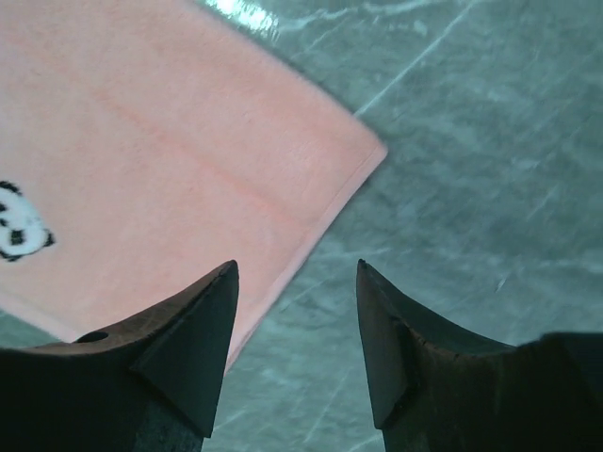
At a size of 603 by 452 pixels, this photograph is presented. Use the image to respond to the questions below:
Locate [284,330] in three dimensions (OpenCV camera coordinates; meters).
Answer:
(-0.018, 0.078, 0.273)

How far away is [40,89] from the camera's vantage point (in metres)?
0.214

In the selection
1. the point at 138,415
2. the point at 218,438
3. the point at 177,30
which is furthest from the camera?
the point at 218,438

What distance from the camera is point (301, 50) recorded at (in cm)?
20.9

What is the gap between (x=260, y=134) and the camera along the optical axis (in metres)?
0.223

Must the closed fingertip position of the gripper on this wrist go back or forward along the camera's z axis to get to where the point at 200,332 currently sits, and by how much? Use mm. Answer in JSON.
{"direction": "back", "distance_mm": 54}

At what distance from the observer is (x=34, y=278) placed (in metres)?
0.264

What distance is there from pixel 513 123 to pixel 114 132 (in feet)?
0.783

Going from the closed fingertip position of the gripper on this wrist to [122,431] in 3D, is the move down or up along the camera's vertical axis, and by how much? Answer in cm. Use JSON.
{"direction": "down", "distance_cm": 1.7}

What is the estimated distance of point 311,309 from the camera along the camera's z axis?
10.51 inches

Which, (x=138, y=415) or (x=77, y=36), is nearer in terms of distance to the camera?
(x=138, y=415)

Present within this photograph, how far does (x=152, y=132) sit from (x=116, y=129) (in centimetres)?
2.1

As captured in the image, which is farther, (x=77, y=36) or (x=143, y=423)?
(x=77, y=36)

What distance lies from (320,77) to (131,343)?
7.27 inches

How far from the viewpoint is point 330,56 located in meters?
0.210

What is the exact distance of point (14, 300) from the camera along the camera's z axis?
0.271 m

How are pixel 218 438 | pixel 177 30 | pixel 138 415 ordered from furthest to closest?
pixel 218 438, pixel 177 30, pixel 138 415

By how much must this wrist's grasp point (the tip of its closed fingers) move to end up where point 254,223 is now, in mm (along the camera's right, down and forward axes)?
(-30, -19, 90)

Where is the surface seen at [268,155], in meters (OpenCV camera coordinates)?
(-0.025, -0.042, 0.227)

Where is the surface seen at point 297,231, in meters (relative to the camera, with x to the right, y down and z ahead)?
(-0.008, 0.005, 0.246)

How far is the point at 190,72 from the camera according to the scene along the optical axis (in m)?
0.213

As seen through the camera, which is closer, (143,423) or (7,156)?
(143,423)

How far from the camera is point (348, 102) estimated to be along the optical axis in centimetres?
21.8

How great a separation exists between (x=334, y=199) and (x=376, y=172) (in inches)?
1.21

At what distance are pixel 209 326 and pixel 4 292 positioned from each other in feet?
0.842

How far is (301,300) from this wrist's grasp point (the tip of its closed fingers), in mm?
121
